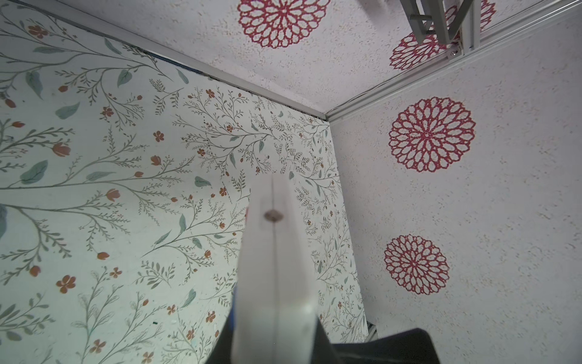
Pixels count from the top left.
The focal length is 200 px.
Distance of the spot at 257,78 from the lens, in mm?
550
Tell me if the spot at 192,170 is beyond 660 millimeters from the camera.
No.
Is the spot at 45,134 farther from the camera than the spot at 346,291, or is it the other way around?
spot at 346,291
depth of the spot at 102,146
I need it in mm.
285
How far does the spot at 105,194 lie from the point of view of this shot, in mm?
277
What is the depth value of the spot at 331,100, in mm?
742
